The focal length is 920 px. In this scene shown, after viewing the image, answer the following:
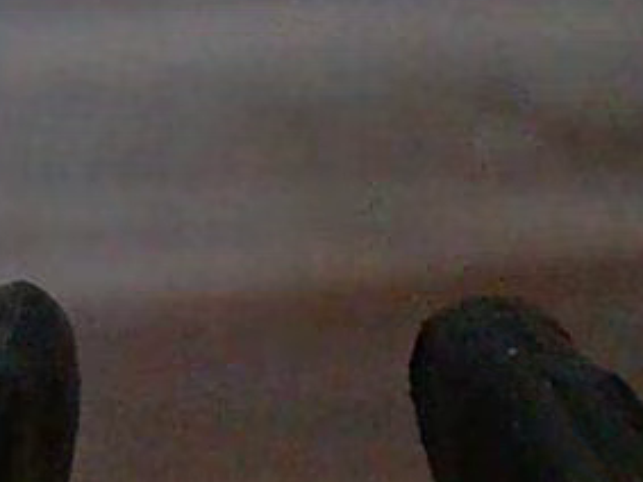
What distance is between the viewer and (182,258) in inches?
6.77

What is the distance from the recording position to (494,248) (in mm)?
184

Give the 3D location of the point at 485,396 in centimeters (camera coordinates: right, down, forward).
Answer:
(1.4, 1.4, 8.7)

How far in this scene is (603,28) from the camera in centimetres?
25.8

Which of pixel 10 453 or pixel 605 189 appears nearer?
pixel 10 453

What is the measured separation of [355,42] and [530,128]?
0.053m

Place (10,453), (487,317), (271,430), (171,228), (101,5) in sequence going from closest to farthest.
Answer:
(10,453)
(487,317)
(271,430)
(171,228)
(101,5)

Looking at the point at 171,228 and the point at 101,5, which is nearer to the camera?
the point at 171,228

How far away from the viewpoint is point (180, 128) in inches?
8.11

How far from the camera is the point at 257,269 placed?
0.171 m

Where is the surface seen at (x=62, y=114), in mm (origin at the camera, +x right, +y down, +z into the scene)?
(-59, -29, 206)

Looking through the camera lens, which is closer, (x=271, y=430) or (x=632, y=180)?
(x=271, y=430)

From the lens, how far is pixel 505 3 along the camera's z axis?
0.265 metres

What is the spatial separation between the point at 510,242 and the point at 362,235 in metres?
0.028

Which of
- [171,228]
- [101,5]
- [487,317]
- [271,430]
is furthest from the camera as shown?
[101,5]

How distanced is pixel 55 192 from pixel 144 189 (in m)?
0.018

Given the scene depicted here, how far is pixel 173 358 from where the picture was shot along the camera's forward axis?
0.152 metres

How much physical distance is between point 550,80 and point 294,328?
0.360 ft

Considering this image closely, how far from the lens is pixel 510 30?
254 mm

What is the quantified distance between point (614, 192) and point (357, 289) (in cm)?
6.4

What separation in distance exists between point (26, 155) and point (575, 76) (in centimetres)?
13.4

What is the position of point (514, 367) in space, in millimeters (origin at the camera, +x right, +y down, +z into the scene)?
(17, 11, 85)

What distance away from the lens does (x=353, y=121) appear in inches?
8.46
